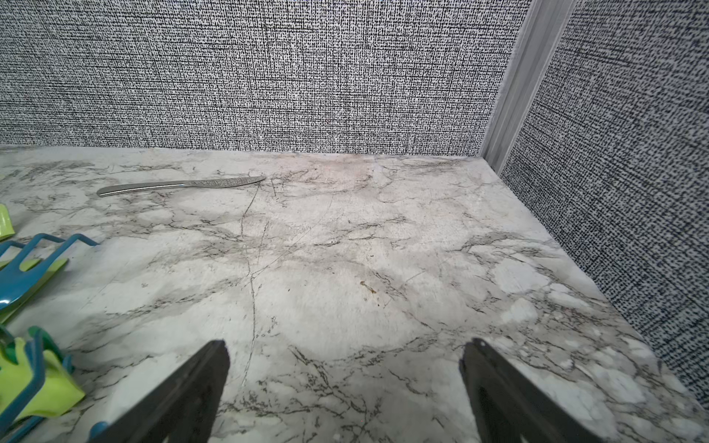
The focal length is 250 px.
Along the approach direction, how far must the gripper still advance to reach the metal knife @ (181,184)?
29.2 cm
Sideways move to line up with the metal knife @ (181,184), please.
25.1 cm left
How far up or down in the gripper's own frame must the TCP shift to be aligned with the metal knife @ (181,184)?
4.2 cm down
